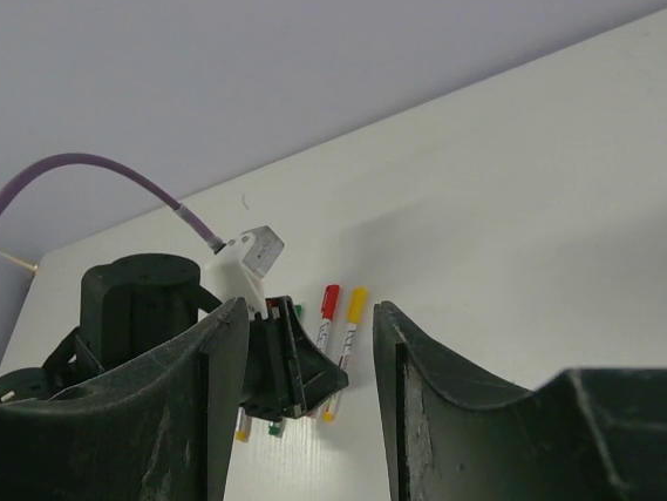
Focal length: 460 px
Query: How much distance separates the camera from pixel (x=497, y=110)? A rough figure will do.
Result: 0.54 m
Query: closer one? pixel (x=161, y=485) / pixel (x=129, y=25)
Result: pixel (x=161, y=485)
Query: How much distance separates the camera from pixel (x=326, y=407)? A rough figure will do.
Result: 0.45 m
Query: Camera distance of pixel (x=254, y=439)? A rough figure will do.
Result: 0.47 m
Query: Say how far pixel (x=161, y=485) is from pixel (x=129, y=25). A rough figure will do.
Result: 0.54 m
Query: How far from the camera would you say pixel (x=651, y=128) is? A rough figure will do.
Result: 0.44 m
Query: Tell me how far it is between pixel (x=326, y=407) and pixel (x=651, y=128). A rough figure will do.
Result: 0.41 m
